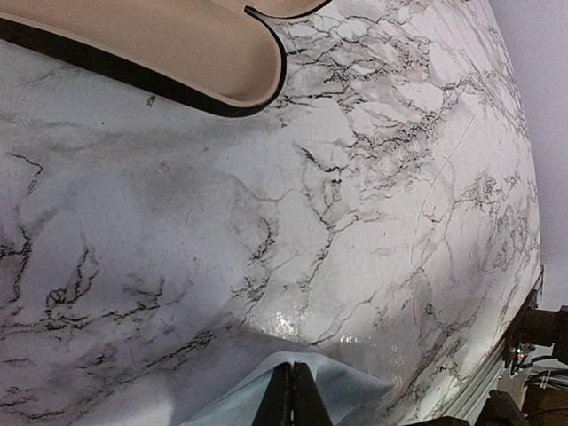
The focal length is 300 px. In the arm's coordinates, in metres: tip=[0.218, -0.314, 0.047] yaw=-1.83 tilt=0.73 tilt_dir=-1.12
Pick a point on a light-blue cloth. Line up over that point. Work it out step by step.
Light-blue cloth: pixel (348, 390)
Spot straight below the gripper: (243, 340)
Gap right in the image ≈ 0.062 m
Gap up in the image ≈ -0.046 m
Image right, in the arm's axes = (cos(yaw), sin(yaw)) = (cos(-1.83), sin(-1.83)) = (-0.256, -0.967)
Image up, in the arm's axes = (-sin(yaw), cos(yaw)) = (0.967, -0.256)
Move = gap right * image right + gap up * image up = 0.062 * (-0.256, -0.967) + (-0.046) * (0.967, -0.256) = (-0.060, -0.048) m
Goal = tip + move = (0.218, -0.314) + (-0.060, -0.048) = (0.158, -0.362) m
Distance to move = sqrt((-0.060)^2 + (-0.048)^2) = 0.077 m
Lined up already (within 0.02 m)? 0.077 >= 0.02, so no
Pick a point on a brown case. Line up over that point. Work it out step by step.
Brown case: pixel (216, 59)
Spot straight below the gripper: (243, 340)
Gap right in the image ≈ -0.014 m
Gap up in the image ≈ 0.127 m
Image right, in the arm's axes = (cos(yaw), sin(yaw)) = (cos(-1.83), sin(-1.83)) = (-0.256, -0.967)
Image up, in the arm's axes = (-sin(yaw), cos(yaw)) = (0.967, -0.256)
Move = gap right * image right + gap up * image up = -0.014 * (-0.256, -0.967) + 0.127 * (0.967, -0.256) = (0.126, -0.019) m
Goal = tip + move = (0.218, -0.314) + (0.126, -0.019) = (0.344, -0.333) m
Distance to move = sqrt(0.126^2 + (-0.019)^2) = 0.127 m
Lined up already (within 0.02 m)? 0.127 >= 0.02, so no
